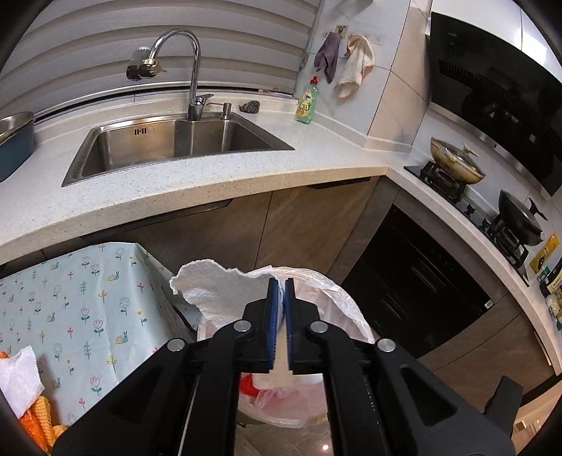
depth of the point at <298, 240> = 69.5 cm
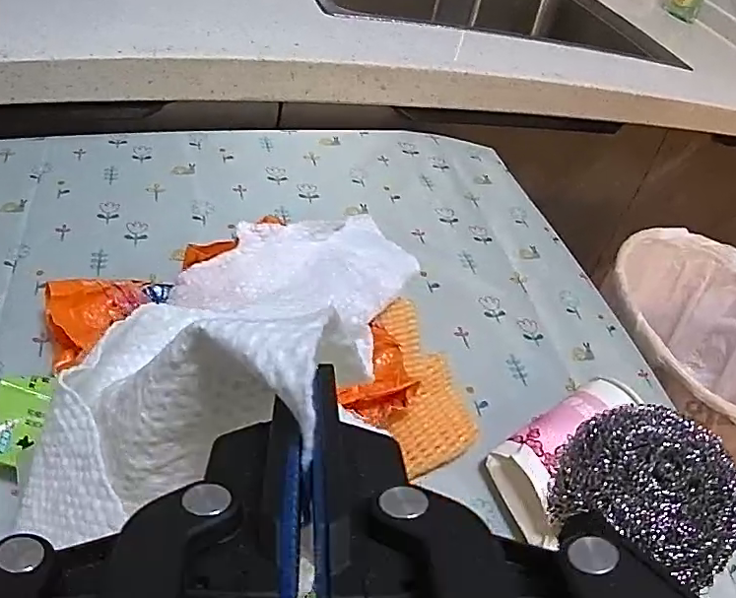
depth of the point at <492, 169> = 54.7 cm
